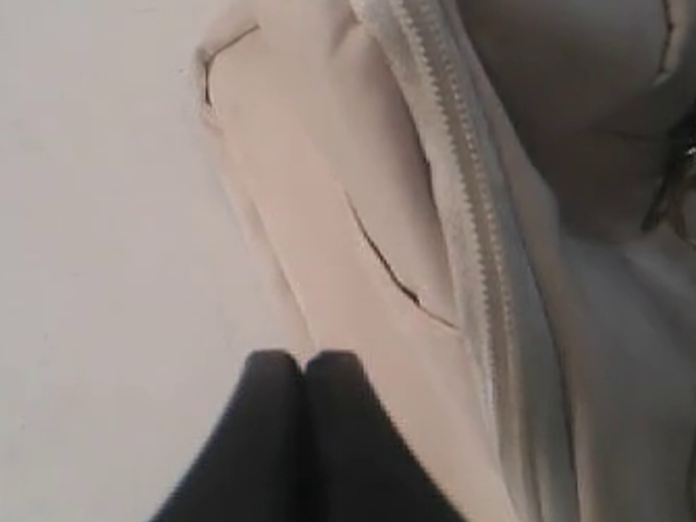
1. For this image, is the spot at (140, 21) less than 660mm away from the camera? Return a boolean.
True
2. Is the spot at (163, 186) more in the foreground than the spot at (202, 464)? Return a boolean.
False
3. Please determine how far apart the spot at (167, 188) and the spot at (202, 464) are. Measure in millimeters. Leave out the unit.
275
